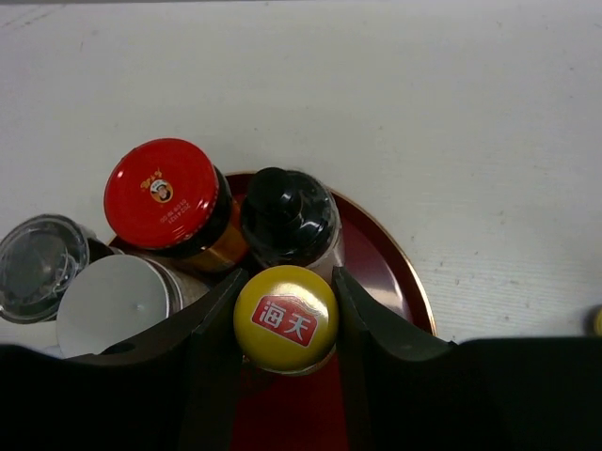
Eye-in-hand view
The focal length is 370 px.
(1) What's the 3D distance the dark-red tray at (395, 272) to the red-lidded jar at (162, 193)?
Solution: About 7.5 in
(2) How broad is the yellow-capped sauce bottle at (285, 321)?
Solution: About 1.2 in
(3) which one is more distant the black-capped bottle at (287, 217) or the dark-red tray at (395, 272)
Solution: The dark-red tray
(4) Range to the yellow-capped sauce bottle at (285, 321)?
Solution: About 4.4 in
(5) Need depth of the silver-lidded jar at (113, 303) from the camera.
Solution: About 6.7 in
